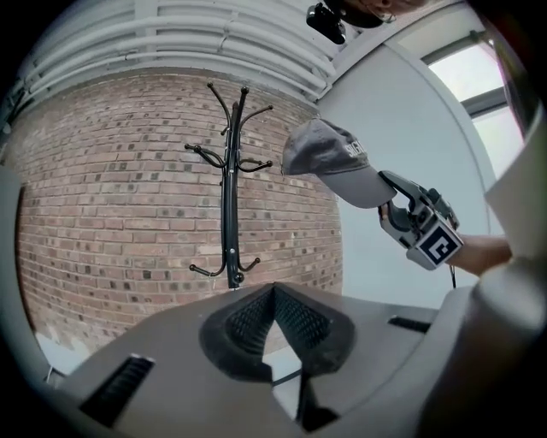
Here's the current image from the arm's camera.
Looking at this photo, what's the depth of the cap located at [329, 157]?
204 mm
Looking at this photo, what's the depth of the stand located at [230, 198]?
390 mm
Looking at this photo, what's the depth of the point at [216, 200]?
643 mm
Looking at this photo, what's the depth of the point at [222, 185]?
403 mm
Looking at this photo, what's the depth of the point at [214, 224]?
623 mm
